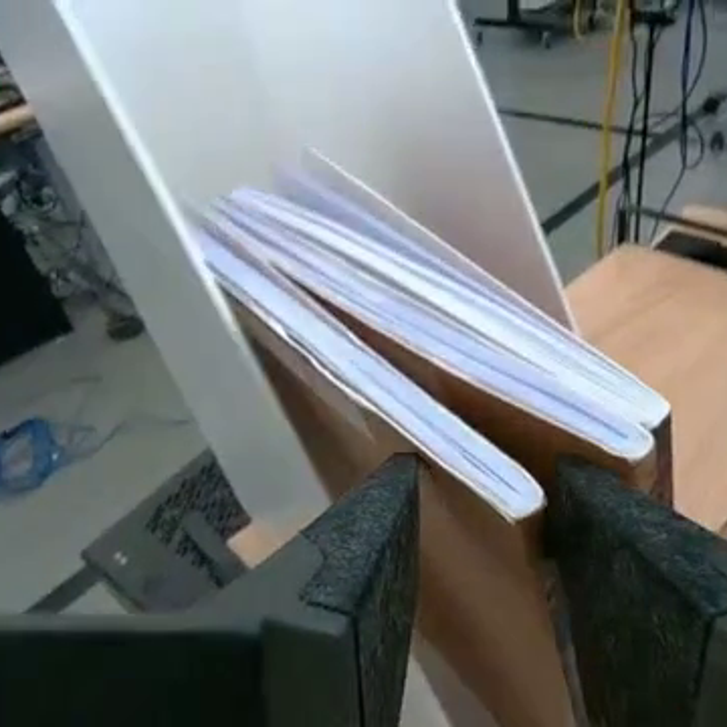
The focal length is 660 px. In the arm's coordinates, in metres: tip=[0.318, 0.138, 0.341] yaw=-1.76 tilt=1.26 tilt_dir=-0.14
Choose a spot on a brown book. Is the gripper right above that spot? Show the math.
Brown book: at (447, 437)
Where the gripper would land: (491, 484)
Gap right in the image ~ -0.006 m
Gap up in the image ~ 0.003 m
Image right, in the arm's axes = (cos(yaw), sin(yaw)) = (cos(-1.76), sin(-1.76)) = (-0.188, -0.982)
Image up, in the arm's axes = (-sin(yaw), cos(yaw)) = (0.982, -0.188)
Move = gap right * image right + gap up * image up = -0.006 * (-0.188, -0.982) + 0.003 * (0.982, -0.188) = (0.004, 0.005) m
New position = tip + move = (0.318, 0.138) + (0.004, 0.005) = (0.322, 0.143) m
Distance to move = sqrt(0.004**2 + 0.005**2) = 0.006 m
Lined up (within 0.02 m)? 0.006 < 0.02, so yes
